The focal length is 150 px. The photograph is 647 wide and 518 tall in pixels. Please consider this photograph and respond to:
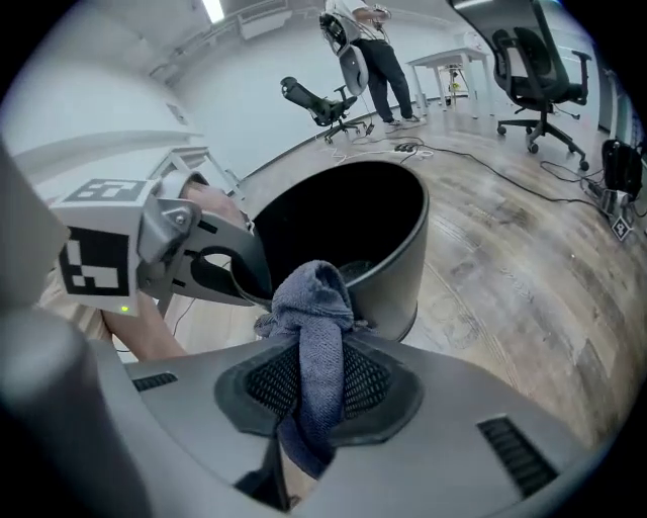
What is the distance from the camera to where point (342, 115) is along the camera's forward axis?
171.3 centimetres

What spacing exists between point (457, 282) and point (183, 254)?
1.405ft

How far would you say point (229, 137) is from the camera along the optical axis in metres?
2.468

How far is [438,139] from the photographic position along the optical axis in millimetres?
716

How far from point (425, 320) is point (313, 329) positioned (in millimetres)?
269

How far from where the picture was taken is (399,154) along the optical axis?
2.298 feet

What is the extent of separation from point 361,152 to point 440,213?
3.102ft

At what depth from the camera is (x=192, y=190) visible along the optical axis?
10.7 centimetres

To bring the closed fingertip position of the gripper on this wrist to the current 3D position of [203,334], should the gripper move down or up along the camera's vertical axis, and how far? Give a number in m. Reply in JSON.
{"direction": "down", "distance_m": 0.255}

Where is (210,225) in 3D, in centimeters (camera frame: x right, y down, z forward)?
(-8.7, -2.5, 10.6)

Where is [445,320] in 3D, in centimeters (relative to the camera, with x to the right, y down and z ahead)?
(23.0, 11.8, 22.5)

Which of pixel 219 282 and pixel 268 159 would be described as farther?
pixel 268 159

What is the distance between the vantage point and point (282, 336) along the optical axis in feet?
0.296

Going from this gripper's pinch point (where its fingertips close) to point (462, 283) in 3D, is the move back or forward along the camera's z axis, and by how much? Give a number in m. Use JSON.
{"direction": "forward", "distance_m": 0.139}

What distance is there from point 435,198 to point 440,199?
0.017m

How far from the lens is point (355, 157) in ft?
3.287

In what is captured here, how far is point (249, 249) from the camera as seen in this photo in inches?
5.28

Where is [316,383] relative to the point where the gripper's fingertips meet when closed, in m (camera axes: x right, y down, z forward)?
(0.005, 0.019, -0.035)

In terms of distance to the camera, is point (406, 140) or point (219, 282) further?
point (406, 140)

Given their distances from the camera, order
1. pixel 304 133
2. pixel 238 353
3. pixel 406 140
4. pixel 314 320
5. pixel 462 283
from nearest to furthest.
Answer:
pixel 238 353 < pixel 314 320 < pixel 462 283 < pixel 406 140 < pixel 304 133

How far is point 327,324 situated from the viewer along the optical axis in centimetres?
8.5

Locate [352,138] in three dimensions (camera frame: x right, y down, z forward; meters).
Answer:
(0.389, -1.439, 1.574)

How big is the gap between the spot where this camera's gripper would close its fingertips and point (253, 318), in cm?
37.1

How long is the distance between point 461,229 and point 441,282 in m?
0.180

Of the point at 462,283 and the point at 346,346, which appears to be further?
the point at 462,283

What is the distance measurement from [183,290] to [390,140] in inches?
58.41

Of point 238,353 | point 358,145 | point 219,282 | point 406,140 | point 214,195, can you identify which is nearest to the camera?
point 238,353
